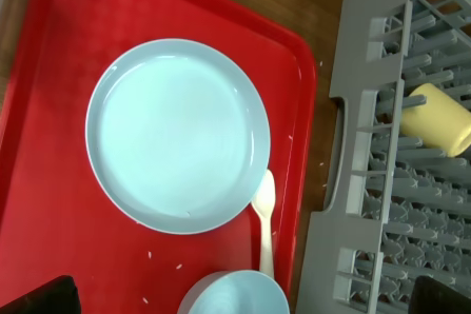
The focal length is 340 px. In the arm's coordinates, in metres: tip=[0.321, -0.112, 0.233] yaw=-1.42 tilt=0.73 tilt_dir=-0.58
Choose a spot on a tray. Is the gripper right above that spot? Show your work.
Tray: at (37, 140)
Spot straight below the gripper: (104, 222)
Error right in the image ≈ -0.055 m
Error up in the image ≈ 0.069 m
Image right, in the arm's axes = (cos(yaw), sin(yaw)) = (cos(-1.42), sin(-1.42)) = (0.150, -0.989)
Image up, in the arm's axes = (-sin(yaw), cos(yaw)) = (0.989, 0.150)
Move = error right * image right + error up * image up = -0.055 * (0.150, -0.989) + 0.069 * (0.989, 0.150) = (0.060, 0.065) m
New position = tip + move = (0.321, -0.112) + (0.060, 0.065) = (0.381, -0.047) m
Distance to move = sqrt(0.060^2 + 0.065^2) = 0.088 m
Lined up (within 0.02 m)? 0.088 >= 0.02, so no
